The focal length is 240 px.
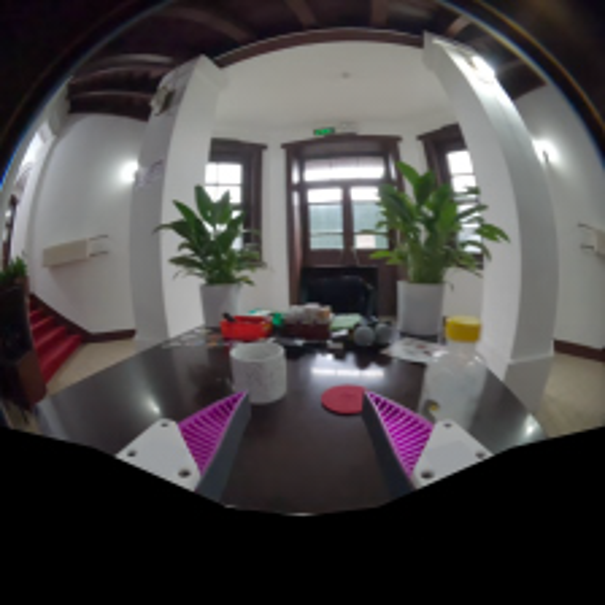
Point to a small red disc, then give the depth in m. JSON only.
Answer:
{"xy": [344, 401], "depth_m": 0.352}

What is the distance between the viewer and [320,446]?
0.252 meters

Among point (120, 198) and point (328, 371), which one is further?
point (120, 198)

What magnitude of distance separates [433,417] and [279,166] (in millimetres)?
3816

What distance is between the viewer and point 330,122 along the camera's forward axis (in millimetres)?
2899

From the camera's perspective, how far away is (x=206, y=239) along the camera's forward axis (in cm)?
72.1

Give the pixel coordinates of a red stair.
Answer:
(49,341)

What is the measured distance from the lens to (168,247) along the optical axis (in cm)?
129.8

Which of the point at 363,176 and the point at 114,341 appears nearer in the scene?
the point at 114,341

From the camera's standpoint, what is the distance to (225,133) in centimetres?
286.4

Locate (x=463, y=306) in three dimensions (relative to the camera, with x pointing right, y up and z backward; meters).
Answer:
(2.184, -0.067, -2.691)

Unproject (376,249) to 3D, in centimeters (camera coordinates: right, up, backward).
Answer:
(112.0, 78.9, -343.0)

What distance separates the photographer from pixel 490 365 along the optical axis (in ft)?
3.360

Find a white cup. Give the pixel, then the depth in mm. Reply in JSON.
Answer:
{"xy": [260, 371], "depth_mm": 346}

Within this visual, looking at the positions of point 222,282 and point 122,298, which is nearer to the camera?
point 222,282

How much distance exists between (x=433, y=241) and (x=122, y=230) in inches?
135.64

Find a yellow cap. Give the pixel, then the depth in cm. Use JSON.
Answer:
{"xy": [463, 328], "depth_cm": 17.5}

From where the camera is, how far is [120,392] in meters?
0.329

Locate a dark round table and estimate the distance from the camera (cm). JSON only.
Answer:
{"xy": [293, 460], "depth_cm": 22.9}

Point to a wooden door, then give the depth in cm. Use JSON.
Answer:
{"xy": [341, 222], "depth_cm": 351.5}

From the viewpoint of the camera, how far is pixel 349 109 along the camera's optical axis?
2.472m

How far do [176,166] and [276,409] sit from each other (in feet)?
5.422

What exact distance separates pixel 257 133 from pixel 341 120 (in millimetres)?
1366
